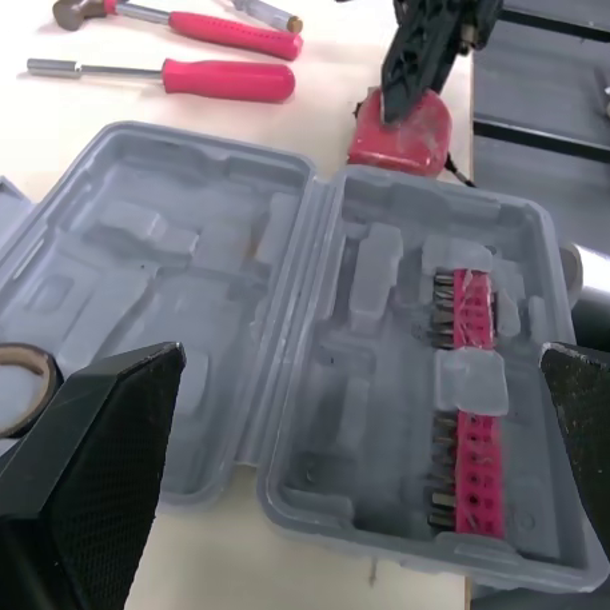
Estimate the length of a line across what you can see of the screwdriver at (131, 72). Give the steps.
True span ≈ 18.1 cm
Edge pixels: (27, 65), (294, 84)
Span in pixels = √((294 − 27)² + (84 − 65)²) = 268 px
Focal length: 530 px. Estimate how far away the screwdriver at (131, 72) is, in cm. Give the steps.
Depth = focal length × true span / span in pixels = 530 × 18.1 / 268 = 35.8 cm
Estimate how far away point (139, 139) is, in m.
0.29
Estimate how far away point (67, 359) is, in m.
0.20
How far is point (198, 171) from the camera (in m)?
0.29
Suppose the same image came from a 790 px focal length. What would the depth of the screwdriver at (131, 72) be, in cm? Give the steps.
Depth = focal length × true span / span in pixels = 790 × 18.1 / 268 = 53.4 cm
